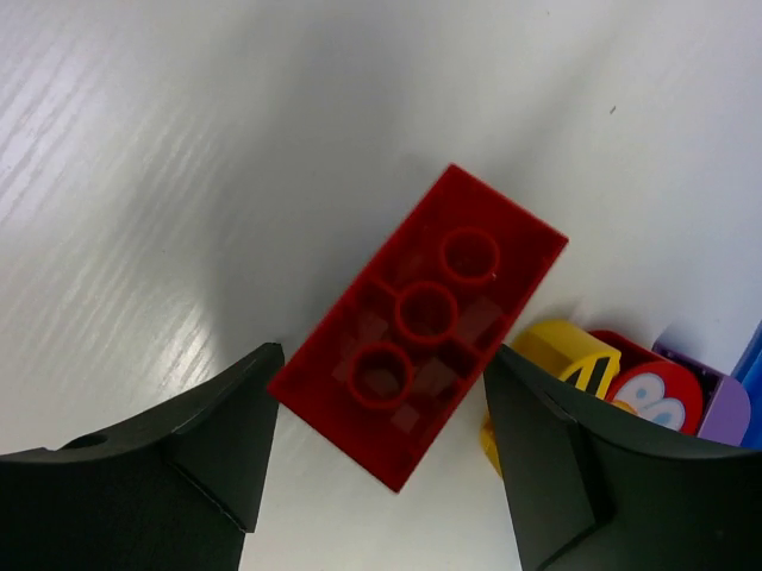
Moving at the same steady speed straight from the camera, which could the gripper reach first, the red lego at pixel (395, 356) or the purple lego at pixel (726, 419)?
Answer: the red lego
To swap the places of the purple lego at pixel (726, 419) and the red lego at pixel (395, 356), which way in the image must the purple lego at pixel (726, 419) move, left or right?
Answer: left
If the frame were rotated by one half-turn, where would the red lego at pixel (395, 356) sit relative to the purple lego at pixel (726, 419), right or left?
Answer: right
Moving the purple lego at pixel (726, 419) and the red lego at pixel (395, 356) only sideways so that one eclipses the other as seen from the camera, which gets eclipsed, the purple lego at pixel (726, 419) or the red lego at pixel (395, 356)?
Answer: the purple lego
